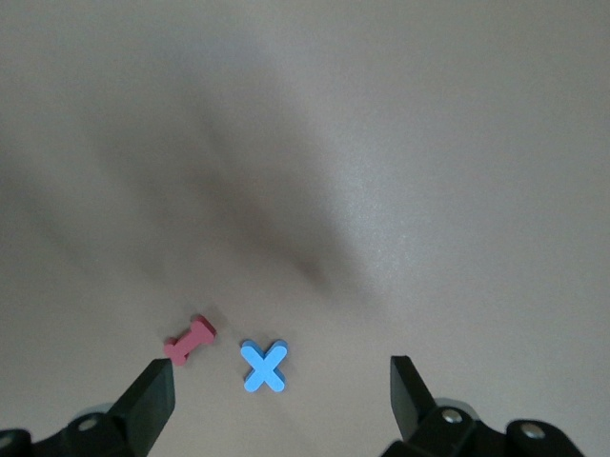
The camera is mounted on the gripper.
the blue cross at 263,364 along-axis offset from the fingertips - 6.4 cm
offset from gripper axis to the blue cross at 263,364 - 1.6 cm left, 3.2 cm down
